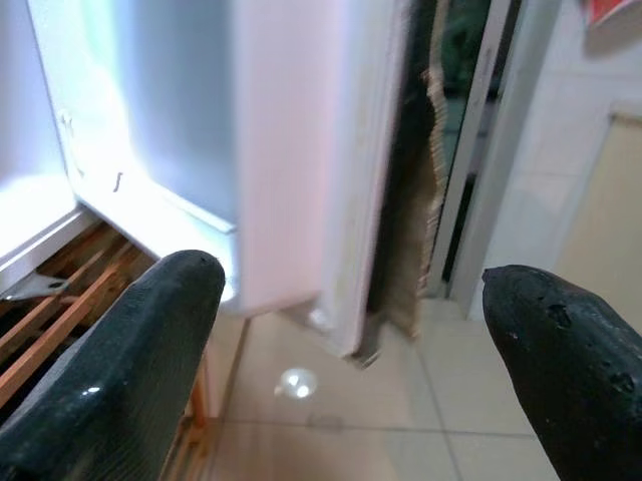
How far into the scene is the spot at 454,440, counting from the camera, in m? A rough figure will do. It's roughly 0.93 meters from the lens.
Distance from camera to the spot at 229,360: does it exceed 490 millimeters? Yes.
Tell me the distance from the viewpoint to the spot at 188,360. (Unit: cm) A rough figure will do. Looks like 8 centimeters.
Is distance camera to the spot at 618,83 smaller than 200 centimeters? Yes.
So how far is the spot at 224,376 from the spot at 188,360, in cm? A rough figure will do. About 93 centimeters, straight-line.
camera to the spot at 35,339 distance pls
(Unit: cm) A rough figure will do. The depth is 37 centimeters.
